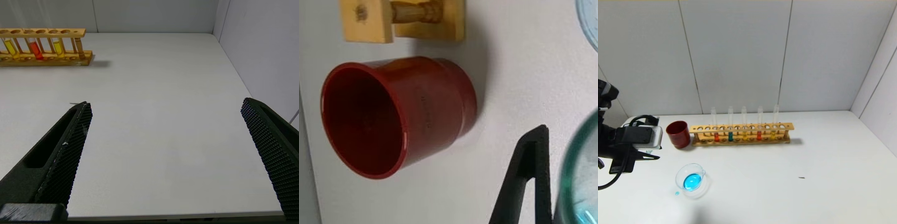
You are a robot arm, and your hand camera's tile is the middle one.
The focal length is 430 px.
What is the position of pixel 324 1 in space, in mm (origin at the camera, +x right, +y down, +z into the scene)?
(-110, -100, 447)

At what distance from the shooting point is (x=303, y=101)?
507mm

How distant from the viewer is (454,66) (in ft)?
1.17

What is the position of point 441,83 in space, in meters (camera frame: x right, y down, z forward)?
(-0.003, -0.020, 0.328)

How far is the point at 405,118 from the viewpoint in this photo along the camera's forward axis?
29.1cm

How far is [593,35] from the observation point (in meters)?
0.28

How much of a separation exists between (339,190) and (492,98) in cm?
24.1

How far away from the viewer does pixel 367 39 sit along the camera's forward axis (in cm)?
29.6

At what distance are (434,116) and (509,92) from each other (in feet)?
0.21

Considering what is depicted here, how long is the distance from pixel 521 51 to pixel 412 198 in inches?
7.65

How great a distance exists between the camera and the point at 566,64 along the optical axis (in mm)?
305

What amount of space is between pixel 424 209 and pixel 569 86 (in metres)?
0.20

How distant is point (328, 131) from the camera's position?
1.117 ft

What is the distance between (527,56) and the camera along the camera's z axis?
0.33 metres

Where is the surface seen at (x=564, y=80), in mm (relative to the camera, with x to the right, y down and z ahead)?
(84, -24, 309)

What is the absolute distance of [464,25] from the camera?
35.1 cm
